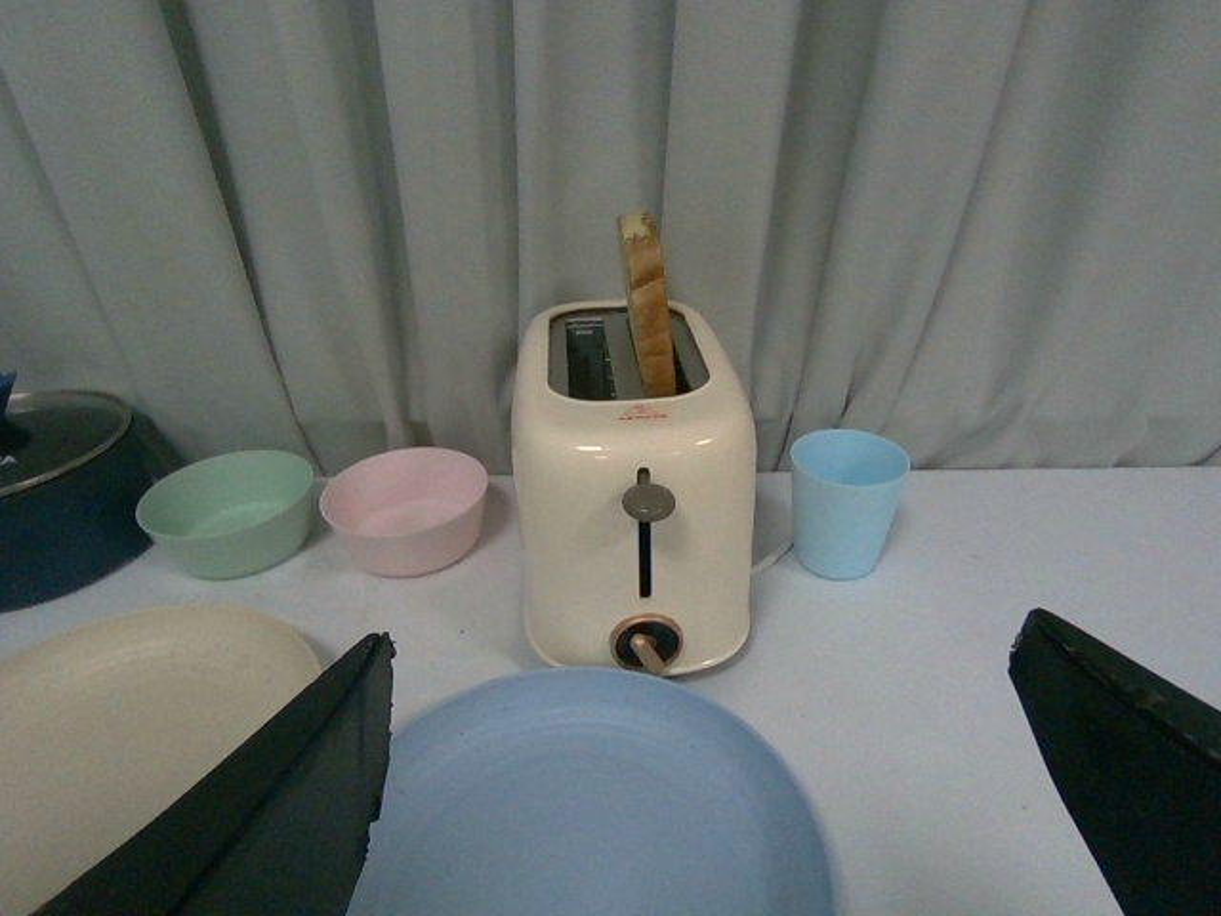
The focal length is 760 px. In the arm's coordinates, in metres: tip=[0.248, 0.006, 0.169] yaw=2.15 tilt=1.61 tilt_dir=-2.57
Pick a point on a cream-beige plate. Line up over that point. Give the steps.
Cream-beige plate: pixel (134, 716)
Going straight down, the gripper lands: below the picture
Offset right in the picture ≈ -0.279 m
Offset up in the picture ≈ 0.226 m
Picture right, in the arm's axes = (cos(yaw), sin(yaw)) = (cos(2.15), sin(2.15)) = (-0.547, 0.837)
Picture up, in the arm's axes = (-sin(yaw), cos(yaw)) = (-0.837, -0.547)
Move = offset right × picture right + offset up × picture up = -0.279 × (-0.547, 0.837) + 0.226 × (-0.837, -0.547) = (-0.037, -0.357) m
New position = tip + move = (0.248, 0.006) + (-0.037, -0.357) = (0.211, -0.351) m
Distance to move = √((-0.037)² + (-0.357)²) = 0.359 m
Lined up already (within 0.02 m)? 0.359 ≥ 0.02, so no
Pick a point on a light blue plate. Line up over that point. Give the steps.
Light blue plate: pixel (594, 804)
Going straight down, the gripper lands: below the picture
Offset right in the picture ≈ -0.023 m
Offset up in the picture ≈ 0.167 m
Picture right, in the arm's axes = (cos(yaw), sin(yaw)) = (cos(2.15), sin(2.15)) = (-0.547, 0.837)
Picture up, in the arm's axes = (-sin(yaw), cos(yaw)) = (-0.837, -0.547)
Move = offset right × picture right + offset up × picture up = -0.023 × (-0.547, 0.837) + 0.167 × (-0.837, -0.547) = (-0.127, -0.111) m
New position = tip + move = (0.248, 0.006) + (-0.127, -0.111) = (0.121, -0.105) m
Distance to move = √((-0.127)² + (-0.111)²) = 0.169 m
Lined up already (within 0.02 m)? 0.169 ≥ 0.02, so no
